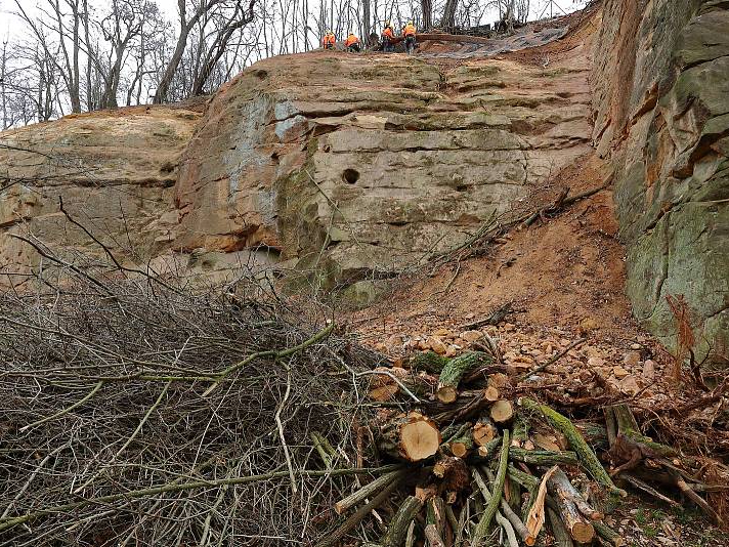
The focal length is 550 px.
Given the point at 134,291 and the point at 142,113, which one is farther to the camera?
the point at 142,113

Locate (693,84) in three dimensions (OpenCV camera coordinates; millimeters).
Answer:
(2661, -1527, 4488)

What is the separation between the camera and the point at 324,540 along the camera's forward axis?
2543 millimetres

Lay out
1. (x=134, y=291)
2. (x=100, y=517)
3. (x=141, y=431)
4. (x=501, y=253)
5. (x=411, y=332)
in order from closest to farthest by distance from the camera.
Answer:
(x=100, y=517) < (x=141, y=431) < (x=134, y=291) < (x=411, y=332) < (x=501, y=253)

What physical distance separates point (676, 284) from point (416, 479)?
2.86 metres

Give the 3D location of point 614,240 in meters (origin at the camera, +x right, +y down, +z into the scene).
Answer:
(2.82, -0.37, 6.24)

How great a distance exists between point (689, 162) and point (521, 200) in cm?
377

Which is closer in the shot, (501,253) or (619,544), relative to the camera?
(619,544)

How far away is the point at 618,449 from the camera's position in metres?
2.96

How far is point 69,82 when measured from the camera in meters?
18.6

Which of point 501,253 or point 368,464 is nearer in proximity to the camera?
point 368,464

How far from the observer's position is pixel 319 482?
271cm

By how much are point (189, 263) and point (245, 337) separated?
24.3 feet

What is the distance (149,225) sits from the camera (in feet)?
35.6

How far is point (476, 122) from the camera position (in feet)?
29.1

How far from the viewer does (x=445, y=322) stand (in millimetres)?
5965

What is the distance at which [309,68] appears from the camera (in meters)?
10.4

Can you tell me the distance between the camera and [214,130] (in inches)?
419

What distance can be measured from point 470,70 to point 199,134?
5.42 meters

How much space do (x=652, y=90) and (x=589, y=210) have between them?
5.56 ft

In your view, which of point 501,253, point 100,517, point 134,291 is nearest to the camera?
point 100,517

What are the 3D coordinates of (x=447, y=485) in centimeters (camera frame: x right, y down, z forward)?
(43, 108, 283)

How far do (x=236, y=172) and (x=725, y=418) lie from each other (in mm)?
8553
